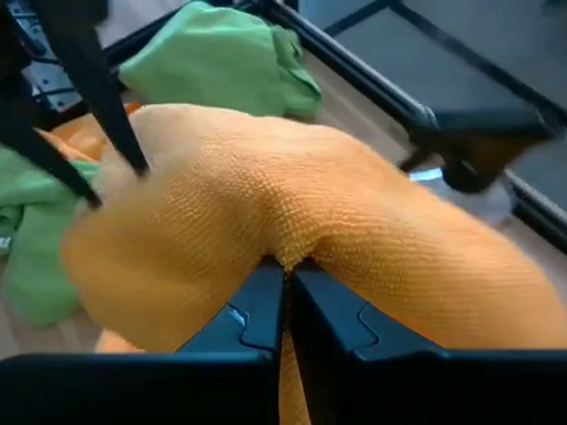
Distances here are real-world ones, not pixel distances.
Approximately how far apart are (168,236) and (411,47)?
193.7 centimetres

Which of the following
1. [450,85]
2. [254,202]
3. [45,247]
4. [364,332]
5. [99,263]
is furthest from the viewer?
[450,85]

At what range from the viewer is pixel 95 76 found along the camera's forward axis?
12.7 cm

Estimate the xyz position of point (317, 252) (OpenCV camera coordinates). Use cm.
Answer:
(0.8, 1.0, 10.0)

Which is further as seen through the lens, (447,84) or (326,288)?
(447,84)

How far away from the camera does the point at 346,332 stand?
66 mm

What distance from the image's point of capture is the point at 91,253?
0.129m

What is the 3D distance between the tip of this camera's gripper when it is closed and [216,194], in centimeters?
3.2

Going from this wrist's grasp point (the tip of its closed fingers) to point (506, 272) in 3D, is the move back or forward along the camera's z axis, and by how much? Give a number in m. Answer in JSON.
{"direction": "forward", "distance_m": 0.023}

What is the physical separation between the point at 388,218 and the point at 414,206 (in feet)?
0.066

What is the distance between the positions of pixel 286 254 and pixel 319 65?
1.610 ft

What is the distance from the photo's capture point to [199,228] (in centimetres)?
11.2

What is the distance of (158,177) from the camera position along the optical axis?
0.126m

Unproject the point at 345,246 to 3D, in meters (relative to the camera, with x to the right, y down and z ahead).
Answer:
(0.016, 0.009, 0.101)

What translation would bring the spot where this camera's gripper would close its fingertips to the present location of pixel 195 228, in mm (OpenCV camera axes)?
(-28, -13, 3)

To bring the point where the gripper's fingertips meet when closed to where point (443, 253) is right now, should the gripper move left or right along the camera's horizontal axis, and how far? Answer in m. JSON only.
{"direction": "right", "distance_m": 0.045}

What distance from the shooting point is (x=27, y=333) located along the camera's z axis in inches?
14.96

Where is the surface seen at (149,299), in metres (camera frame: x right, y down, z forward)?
(-0.042, 0.027, 0.118)

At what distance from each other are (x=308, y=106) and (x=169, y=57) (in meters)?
0.187

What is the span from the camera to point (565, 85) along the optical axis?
1.646 meters

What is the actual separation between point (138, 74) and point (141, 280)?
43.0 cm

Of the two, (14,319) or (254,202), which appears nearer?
(254,202)

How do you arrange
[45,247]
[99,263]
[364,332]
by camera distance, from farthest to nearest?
[45,247] > [99,263] > [364,332]

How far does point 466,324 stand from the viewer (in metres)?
0.120

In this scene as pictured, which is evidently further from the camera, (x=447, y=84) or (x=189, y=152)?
(x=447, y=84)

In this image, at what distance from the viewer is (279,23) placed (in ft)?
1.895

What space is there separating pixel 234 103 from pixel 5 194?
272 mm
